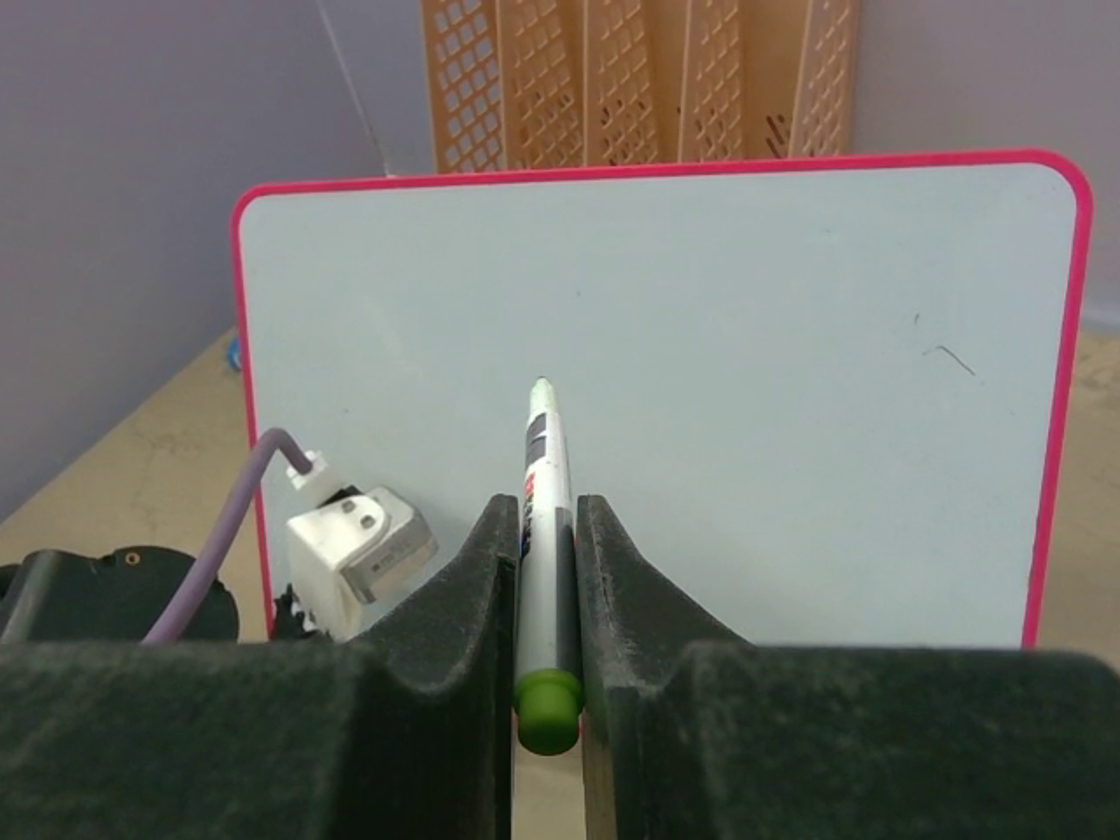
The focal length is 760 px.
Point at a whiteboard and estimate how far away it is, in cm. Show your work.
Pixel: (788, 322)
Opposite edges: (249, 399), (1064, 399)
Size in the image = 1064 - 249 = 815 px
True size ≈ 40.5 cm
Depth = focal length × true size / size in the image = 760 × 40.5 / 815 = 37.8 cm
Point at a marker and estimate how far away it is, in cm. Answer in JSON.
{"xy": [546, 657], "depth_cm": 10.2}
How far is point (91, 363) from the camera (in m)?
0.729
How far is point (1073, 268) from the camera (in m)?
0.307
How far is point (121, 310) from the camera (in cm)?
73.8
